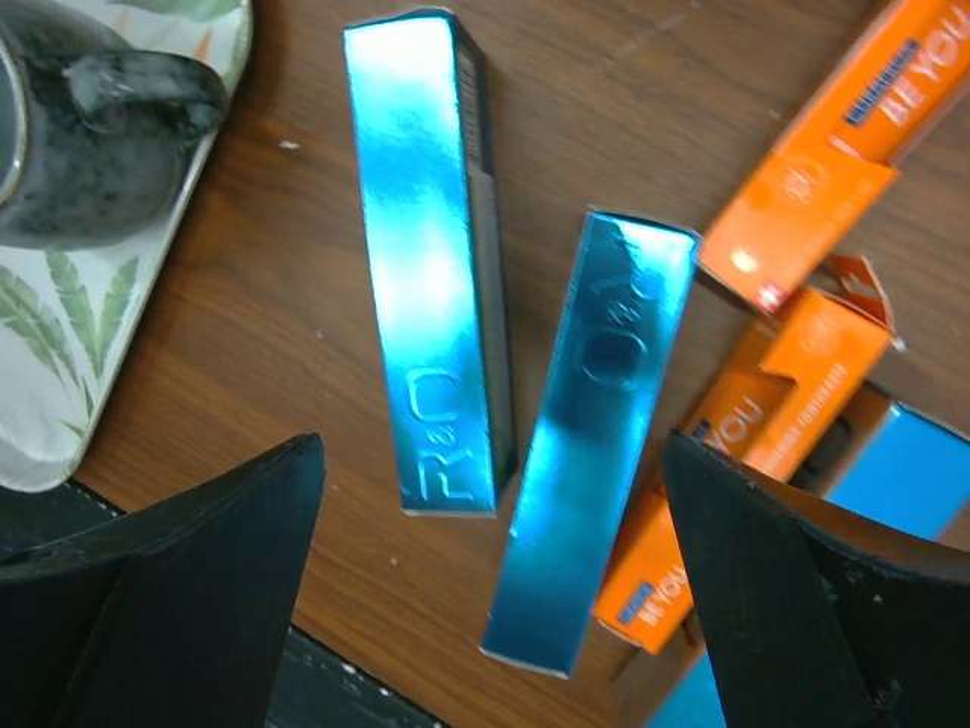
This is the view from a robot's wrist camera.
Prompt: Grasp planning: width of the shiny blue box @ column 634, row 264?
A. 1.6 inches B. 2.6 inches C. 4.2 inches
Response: A

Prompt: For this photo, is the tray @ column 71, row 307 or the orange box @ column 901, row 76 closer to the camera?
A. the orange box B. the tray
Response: A

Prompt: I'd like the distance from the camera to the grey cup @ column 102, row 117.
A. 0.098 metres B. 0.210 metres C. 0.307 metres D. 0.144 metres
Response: B

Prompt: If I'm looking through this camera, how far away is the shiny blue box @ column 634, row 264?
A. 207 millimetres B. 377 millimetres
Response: A

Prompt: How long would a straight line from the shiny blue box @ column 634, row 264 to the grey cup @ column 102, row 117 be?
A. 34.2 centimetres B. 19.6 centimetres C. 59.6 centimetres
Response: B

